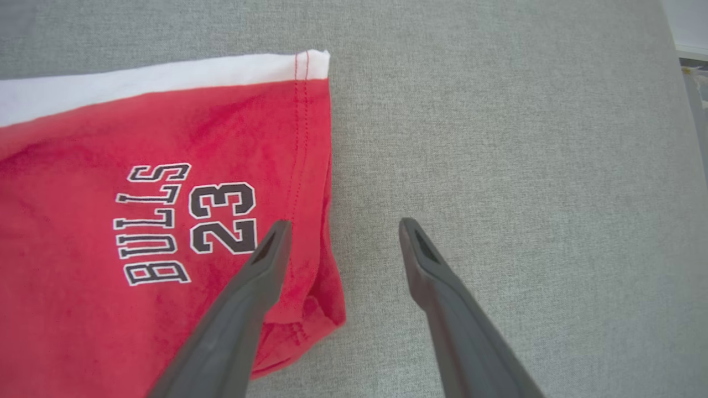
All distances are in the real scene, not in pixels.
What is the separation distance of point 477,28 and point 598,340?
0.229 meters

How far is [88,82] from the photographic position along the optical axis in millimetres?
135

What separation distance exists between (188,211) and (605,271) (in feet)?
0.877

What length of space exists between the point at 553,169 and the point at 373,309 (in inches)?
5.98

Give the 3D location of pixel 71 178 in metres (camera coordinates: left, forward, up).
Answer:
(0.135, 0.122, 0.020)

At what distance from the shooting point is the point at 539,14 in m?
0.189

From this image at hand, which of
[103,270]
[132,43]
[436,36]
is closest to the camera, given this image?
[103,270]

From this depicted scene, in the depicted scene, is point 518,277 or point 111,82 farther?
point 518,277

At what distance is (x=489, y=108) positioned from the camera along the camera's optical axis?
173 millimetres

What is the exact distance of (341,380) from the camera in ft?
0.494

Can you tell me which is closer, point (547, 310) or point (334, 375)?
point (334, 375)

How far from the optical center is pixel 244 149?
0.142m

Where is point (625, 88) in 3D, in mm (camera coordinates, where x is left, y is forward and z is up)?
(-210, 197, 102)

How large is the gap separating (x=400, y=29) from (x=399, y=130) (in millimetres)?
68

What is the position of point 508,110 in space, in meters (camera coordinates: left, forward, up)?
(-0.102, 0.175, 0.073)

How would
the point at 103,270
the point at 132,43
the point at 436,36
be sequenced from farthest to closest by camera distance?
1. the point at 436,36
2. the point at 132,43
3. the point at 103,270

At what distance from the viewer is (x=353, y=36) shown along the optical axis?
0.534 ft

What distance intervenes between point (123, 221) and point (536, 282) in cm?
23.7

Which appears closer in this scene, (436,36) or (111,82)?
(111,82)

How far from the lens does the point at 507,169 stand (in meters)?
0.171

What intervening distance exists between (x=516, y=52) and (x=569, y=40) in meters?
0.054

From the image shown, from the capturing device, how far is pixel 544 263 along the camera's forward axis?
0.566ft

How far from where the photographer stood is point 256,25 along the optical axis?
6.10 inches
